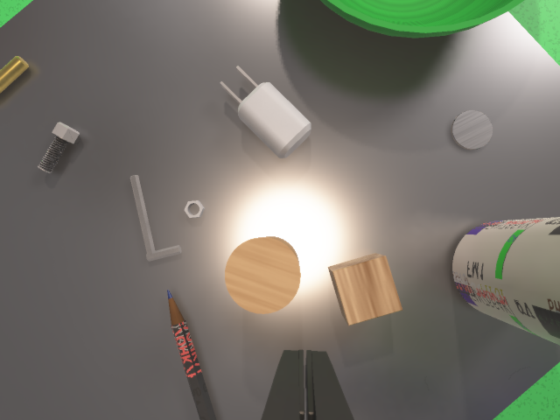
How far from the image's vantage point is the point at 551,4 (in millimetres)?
237

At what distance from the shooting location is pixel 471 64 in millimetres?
236

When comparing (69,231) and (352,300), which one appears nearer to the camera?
(352,300)

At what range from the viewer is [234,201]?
0.774 ft

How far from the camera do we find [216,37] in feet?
0.794

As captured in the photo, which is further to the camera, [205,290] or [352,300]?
[205,290]

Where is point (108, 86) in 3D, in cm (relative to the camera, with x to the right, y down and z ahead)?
(-10.4, -7.5, 24.3)

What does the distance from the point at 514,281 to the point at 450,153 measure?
9.5 centimetres

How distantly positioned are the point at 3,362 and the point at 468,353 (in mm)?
269

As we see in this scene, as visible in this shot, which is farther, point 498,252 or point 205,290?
point 205,290

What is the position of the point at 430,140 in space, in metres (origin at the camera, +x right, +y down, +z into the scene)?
(0.088, -0.041, 0.234)

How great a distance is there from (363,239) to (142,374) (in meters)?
0.150

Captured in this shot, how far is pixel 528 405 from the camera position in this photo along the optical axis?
0.736ft

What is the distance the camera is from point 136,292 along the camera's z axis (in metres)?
0.235

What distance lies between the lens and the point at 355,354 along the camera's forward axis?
0.228 m

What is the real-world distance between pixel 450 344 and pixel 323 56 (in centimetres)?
18.2

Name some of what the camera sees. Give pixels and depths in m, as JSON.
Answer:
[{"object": "cube", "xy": [365, 288], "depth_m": 0.202}, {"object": "bolt", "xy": [58, 146], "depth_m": 0.233}, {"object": "cylinder", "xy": [263, 274], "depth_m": 0.174}, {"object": "hex key", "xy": [146, 227], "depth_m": 0.232}, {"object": "coin", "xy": [472, 129], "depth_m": 0.231}, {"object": "nut", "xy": [190, 205], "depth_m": 0.234}]

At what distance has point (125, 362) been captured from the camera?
23.3cm
